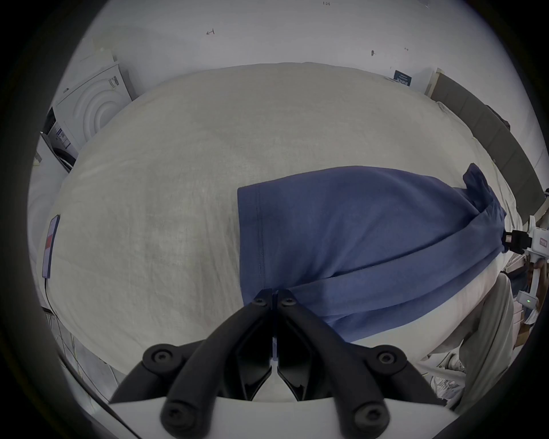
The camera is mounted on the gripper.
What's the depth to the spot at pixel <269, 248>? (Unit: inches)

Roughly 5.2 inches.

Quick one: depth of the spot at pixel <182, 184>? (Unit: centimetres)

That's 16.8 centimetres.

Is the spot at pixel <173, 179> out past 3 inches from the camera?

Yes.

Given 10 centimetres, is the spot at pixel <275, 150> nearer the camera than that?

No.

